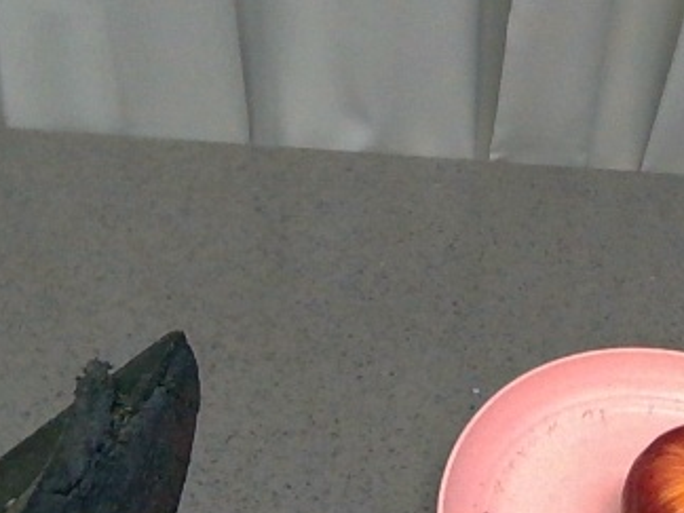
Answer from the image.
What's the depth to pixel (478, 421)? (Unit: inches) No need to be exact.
Roughly 17 in.
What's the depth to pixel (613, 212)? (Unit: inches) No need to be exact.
Roughly 24 in.
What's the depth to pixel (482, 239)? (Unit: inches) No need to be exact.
Roughly 23 in.
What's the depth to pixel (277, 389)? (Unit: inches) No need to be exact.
Roughly 19 in.
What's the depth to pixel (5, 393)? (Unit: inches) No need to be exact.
Roughly 19 in.
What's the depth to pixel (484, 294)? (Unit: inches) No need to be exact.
Roughly 22 in.
